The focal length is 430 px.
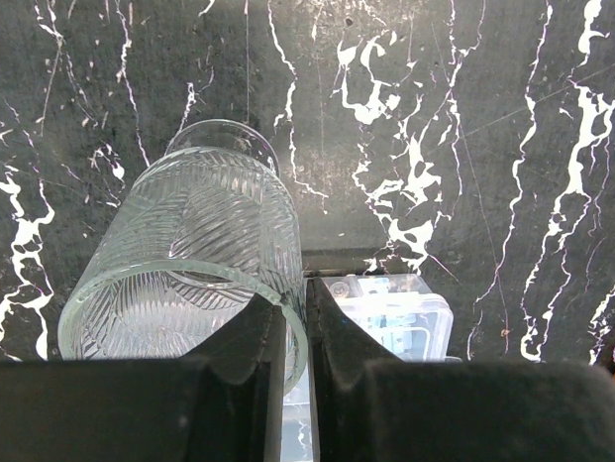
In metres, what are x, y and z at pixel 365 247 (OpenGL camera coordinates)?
(0.035, -0.010, -0.260)

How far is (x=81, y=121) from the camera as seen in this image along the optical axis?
21.0cm

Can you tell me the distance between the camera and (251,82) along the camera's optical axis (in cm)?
21.3

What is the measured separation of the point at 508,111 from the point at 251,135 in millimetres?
141

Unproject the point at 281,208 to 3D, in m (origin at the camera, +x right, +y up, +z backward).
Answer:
(-0.009, 0.008, -0.148)

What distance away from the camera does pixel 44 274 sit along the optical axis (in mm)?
242

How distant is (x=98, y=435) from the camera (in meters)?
0.03

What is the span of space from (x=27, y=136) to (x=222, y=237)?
0.518ft

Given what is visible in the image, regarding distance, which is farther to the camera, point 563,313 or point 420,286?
point 563,313

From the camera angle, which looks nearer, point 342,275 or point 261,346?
point 261,346

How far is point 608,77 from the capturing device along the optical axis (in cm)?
23.3

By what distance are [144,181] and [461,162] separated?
176mm

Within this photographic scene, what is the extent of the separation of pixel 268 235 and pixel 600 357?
322mm

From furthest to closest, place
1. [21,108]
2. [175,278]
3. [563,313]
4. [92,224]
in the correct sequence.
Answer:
[563,313], [92,224], [21,108], [175,278]

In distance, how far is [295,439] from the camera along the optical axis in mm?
267

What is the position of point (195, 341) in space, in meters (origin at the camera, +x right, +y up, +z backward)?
(-0.040, -0.040, -0.153)

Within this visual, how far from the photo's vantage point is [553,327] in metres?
0.31

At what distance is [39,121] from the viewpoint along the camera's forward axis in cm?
20.8

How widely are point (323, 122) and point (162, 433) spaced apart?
0.684ft

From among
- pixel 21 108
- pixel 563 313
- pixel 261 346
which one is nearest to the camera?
pixel 261 346

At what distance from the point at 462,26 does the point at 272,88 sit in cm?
10.0

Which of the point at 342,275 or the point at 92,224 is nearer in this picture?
the point at 92,224

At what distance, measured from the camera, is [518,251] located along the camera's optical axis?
0.28 meters
